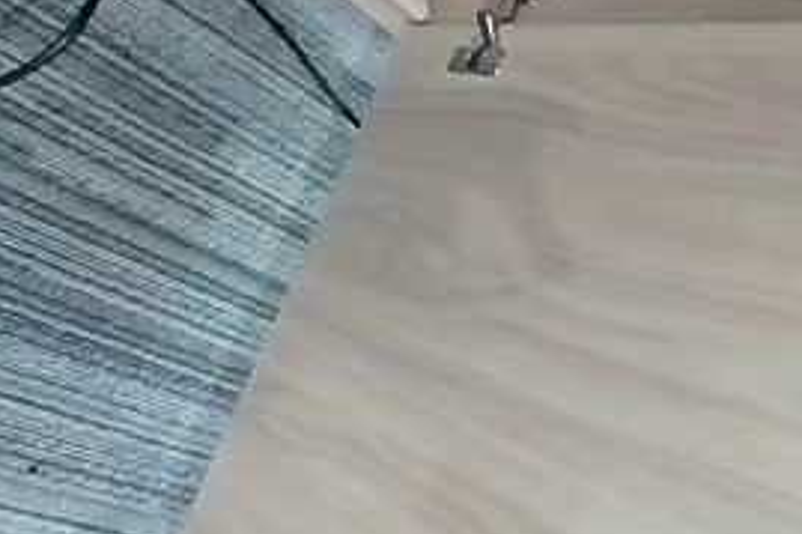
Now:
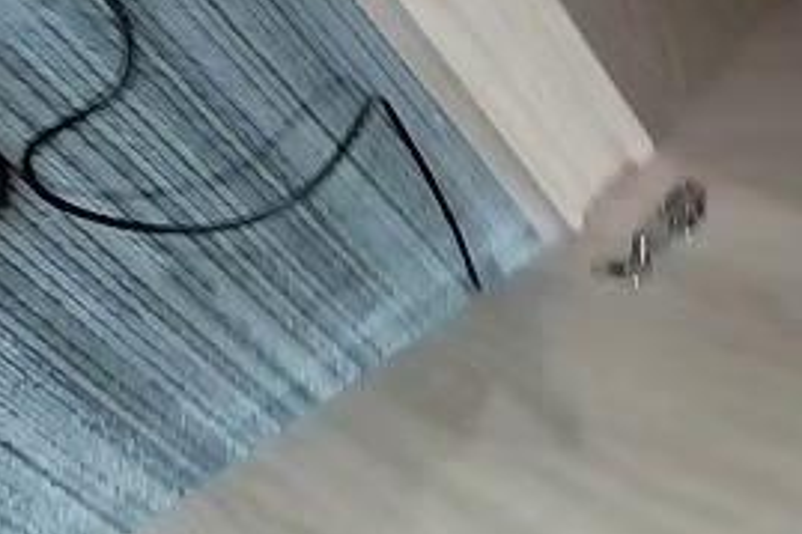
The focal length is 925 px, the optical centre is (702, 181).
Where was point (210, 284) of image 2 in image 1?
[23, 147]
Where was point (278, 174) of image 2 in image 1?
[61, 15]
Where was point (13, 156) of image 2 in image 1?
out of view
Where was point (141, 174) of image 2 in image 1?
out of view
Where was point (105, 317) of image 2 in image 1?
out of view
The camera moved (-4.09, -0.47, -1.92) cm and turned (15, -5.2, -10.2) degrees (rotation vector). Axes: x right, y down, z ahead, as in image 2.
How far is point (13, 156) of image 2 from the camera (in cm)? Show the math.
Same point in image 1: out of view, so can't triangulate
Estimated depth ≈ 58.4 cm
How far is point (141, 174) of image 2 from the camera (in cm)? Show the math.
Same point in image 1: out of view, so can't triangulate
Estimated depth ≈ 63.0 cm
